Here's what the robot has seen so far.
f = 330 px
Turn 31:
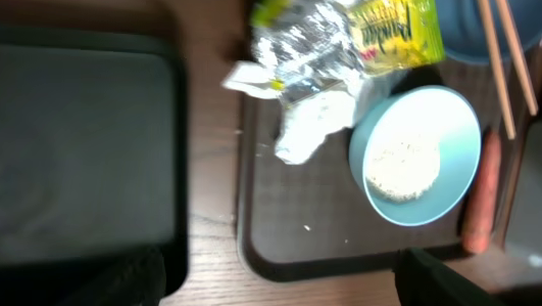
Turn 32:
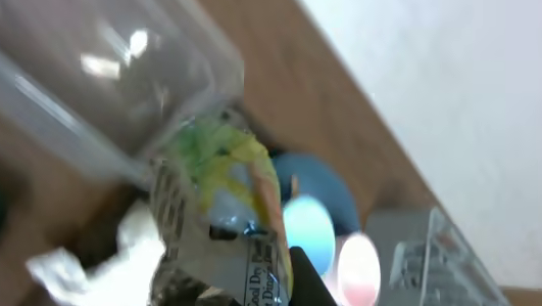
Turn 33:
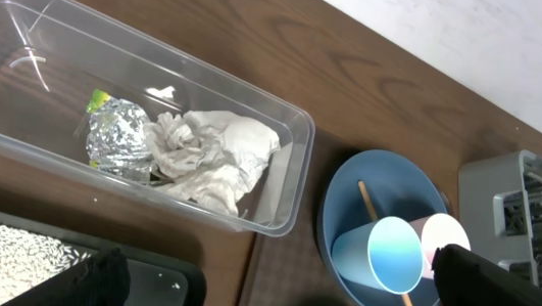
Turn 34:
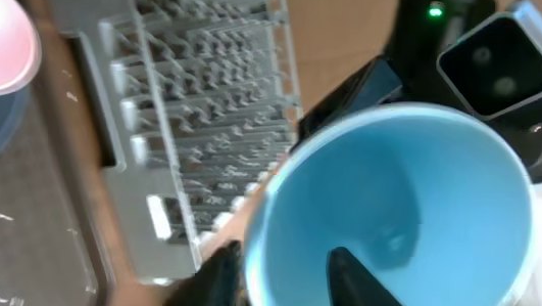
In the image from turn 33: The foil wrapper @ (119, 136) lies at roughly 12.8 in from the camera.
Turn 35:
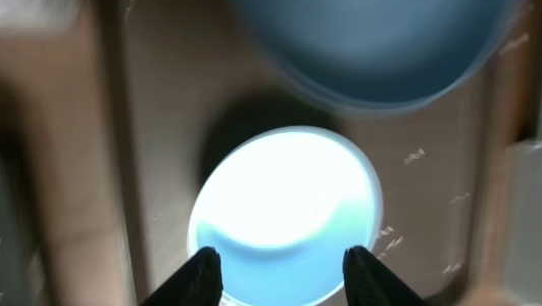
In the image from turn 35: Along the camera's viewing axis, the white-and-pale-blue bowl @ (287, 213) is 10.0 in out.
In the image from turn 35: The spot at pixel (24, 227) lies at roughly 8.3 in from the camera.
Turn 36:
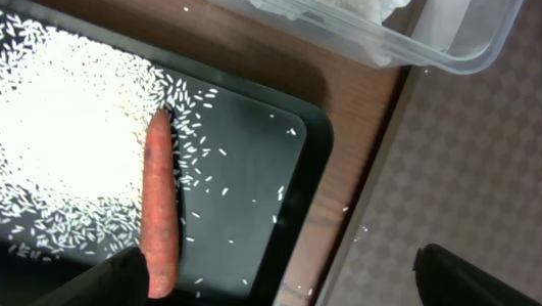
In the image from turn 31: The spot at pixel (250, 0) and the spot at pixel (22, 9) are 6.0 in apart.
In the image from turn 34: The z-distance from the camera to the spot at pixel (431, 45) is 8.7 in.
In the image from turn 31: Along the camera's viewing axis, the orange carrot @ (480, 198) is 13.6 in out.
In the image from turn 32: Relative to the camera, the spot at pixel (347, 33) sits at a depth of 20.5 in.
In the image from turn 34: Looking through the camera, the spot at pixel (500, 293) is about 4.6 in away.
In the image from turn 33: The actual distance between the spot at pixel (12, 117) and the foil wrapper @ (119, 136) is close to 4.1 in.
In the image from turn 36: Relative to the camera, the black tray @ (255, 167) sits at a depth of 10.0 in.
